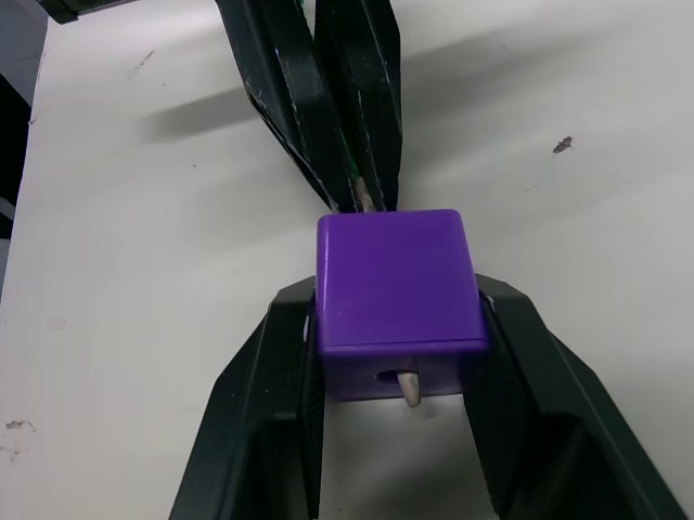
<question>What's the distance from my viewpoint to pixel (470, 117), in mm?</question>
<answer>125 millimetres.</answer>
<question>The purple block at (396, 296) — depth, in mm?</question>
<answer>72 millimetres.</answer>
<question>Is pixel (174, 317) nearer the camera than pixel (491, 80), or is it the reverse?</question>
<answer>Pixel (174, 317).</answer>
